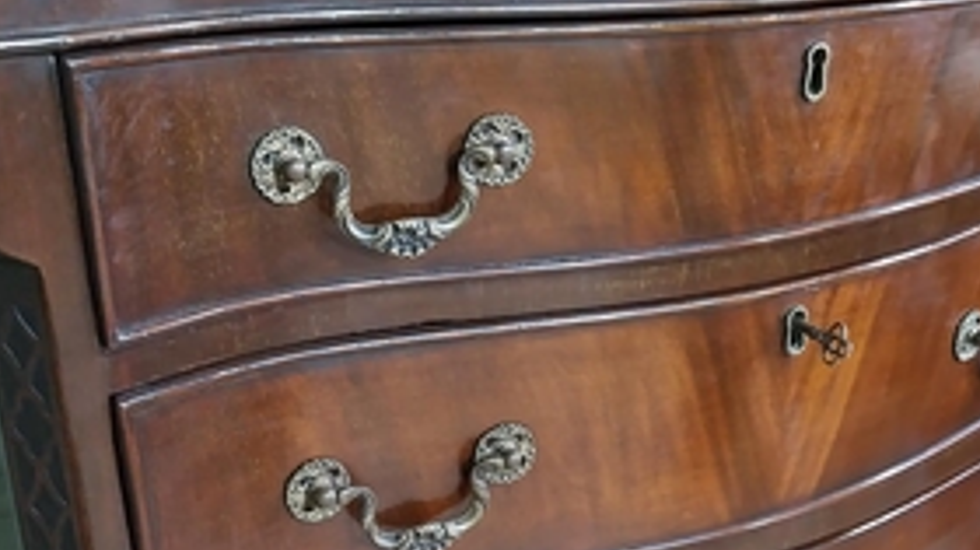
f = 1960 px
how long is the thing, the brass hardware at (404,236)
Answer: Probably 12.0 cm.
